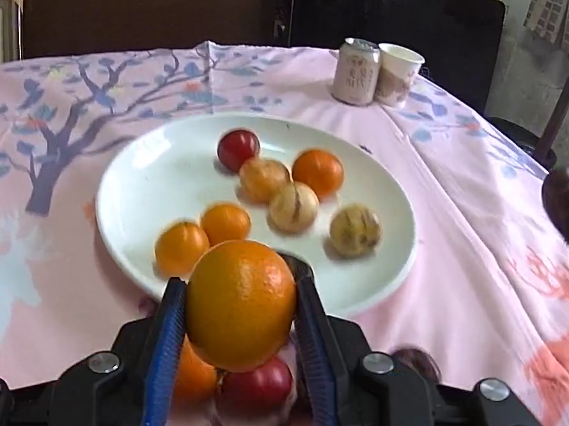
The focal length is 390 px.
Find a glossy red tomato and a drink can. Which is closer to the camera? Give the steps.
Glossy red tomato: pixel (239, 145), depth ≈ 35.8 cm
Drink can: pixel (357, 73), depth ≈ 53.1 cm
Comparison: 35.8 < 53.1
Answer: glossy red tomato
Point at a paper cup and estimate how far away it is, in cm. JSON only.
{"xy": [399, 64], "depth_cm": 52.6}
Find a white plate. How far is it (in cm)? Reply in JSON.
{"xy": [168, 174], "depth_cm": 35.8}
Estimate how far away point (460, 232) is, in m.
0.342
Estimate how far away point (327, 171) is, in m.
0.332
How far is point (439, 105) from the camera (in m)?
0.579
